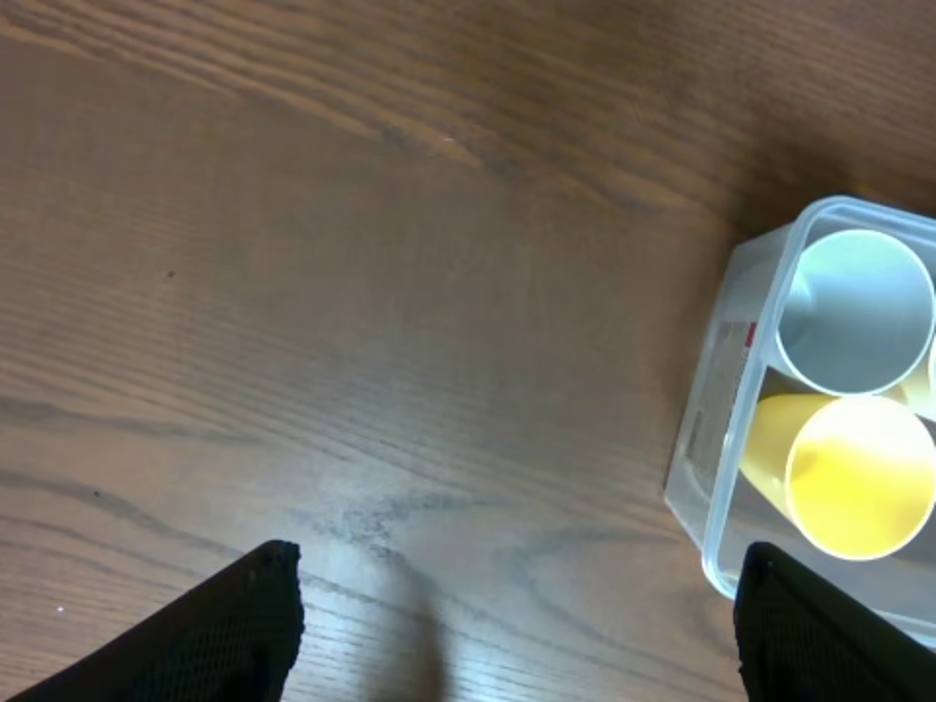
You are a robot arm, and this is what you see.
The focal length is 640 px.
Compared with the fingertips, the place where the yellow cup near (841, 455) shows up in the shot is higher.
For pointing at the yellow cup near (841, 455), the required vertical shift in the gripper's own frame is down.
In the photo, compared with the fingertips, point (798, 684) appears lower.
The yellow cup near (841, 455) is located 11.2in from the end effector's fingertips.
